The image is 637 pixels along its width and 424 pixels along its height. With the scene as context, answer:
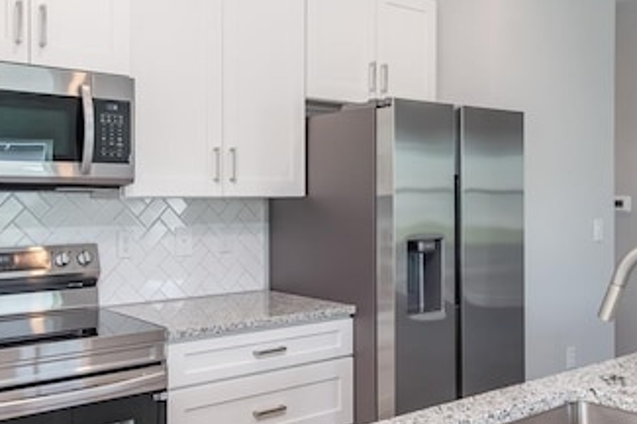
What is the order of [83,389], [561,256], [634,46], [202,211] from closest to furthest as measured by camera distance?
1. [83,389]
2. [202,211]
3. [561,256]
4. [634,46]

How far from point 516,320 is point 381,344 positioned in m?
0.76

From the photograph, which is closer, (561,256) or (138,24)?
(138,24)

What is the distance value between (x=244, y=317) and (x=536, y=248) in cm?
171

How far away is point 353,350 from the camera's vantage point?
2828 mm

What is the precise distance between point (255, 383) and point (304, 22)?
4.87 ft

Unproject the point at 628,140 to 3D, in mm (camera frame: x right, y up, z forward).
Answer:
(2137, 503, 5189)

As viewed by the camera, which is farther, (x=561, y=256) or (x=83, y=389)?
(x=561, y=256)

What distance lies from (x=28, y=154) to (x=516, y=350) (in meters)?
2.15

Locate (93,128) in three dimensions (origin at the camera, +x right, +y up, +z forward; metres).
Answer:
(-0.72, 0.27, 2.27)

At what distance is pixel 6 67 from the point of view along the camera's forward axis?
6.96 ft

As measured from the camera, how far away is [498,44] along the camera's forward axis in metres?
3.43

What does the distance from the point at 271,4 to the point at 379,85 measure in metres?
0.66

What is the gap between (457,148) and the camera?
9.53 feet

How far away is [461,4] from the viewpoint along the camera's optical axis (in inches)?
140

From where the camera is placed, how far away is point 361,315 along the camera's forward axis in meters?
2.78

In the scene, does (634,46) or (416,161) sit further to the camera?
(634,46)

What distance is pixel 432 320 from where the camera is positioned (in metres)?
2.84

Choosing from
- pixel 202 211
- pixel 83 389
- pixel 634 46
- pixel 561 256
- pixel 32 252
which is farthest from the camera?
pixel 634 46

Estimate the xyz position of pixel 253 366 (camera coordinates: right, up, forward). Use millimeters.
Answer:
(-228, -532, 2541)

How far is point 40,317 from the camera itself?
2446 mm

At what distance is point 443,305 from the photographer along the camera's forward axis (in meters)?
2.87

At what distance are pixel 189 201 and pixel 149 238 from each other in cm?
24
